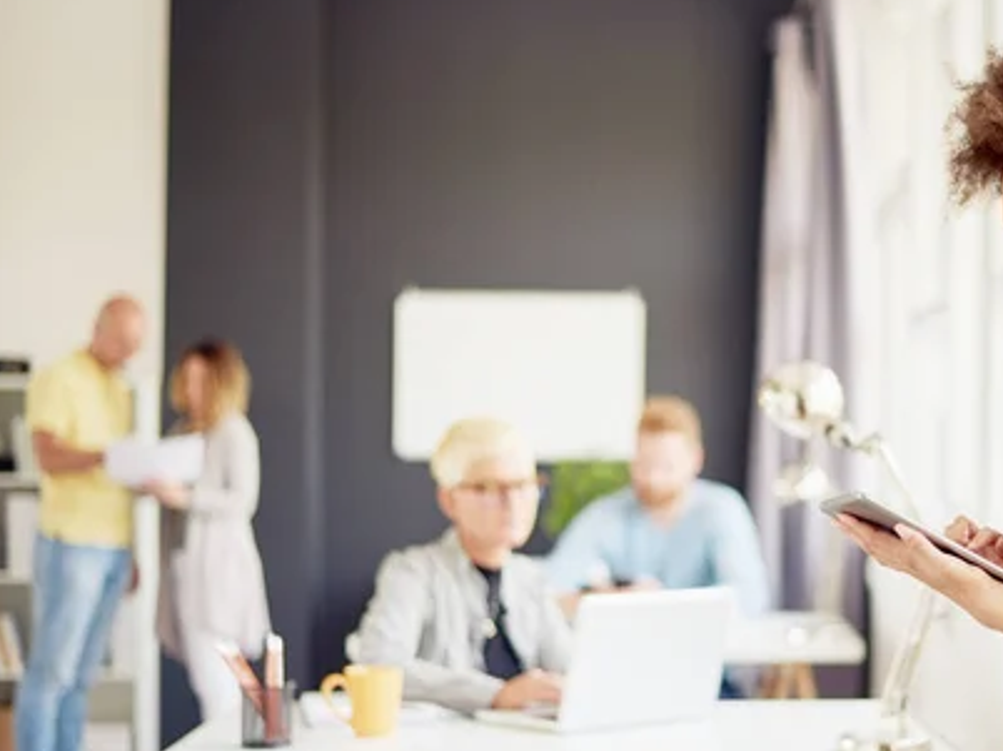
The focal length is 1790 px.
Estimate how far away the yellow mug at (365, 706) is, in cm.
292.6
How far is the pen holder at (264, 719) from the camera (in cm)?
282.8
